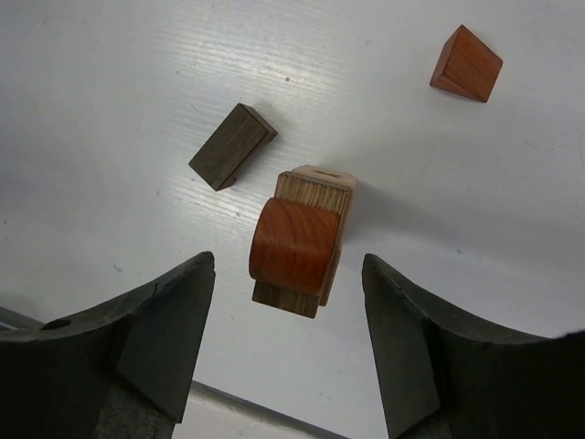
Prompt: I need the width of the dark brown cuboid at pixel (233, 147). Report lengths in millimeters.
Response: 29mm wide.

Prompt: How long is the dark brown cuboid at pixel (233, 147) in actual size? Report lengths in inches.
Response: About 2.4in, I think.

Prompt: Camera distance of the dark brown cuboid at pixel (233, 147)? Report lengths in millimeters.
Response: Roughly 257mm.

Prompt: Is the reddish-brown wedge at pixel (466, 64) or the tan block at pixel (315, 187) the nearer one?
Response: I'd say the tan block.

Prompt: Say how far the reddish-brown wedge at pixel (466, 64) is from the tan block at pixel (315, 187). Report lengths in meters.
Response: Roughly 0.151m.

